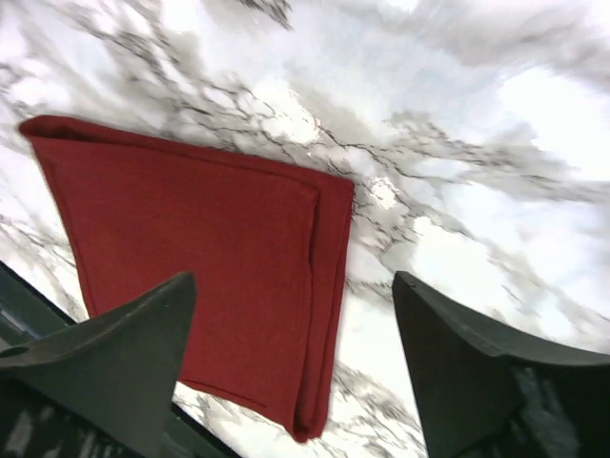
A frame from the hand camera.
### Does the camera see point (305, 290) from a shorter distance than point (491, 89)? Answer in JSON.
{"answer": false}

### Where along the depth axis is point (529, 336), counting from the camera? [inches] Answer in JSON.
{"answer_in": 3.2}

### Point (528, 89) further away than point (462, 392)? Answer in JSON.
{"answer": true}

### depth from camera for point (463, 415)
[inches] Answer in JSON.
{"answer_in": 3.3}

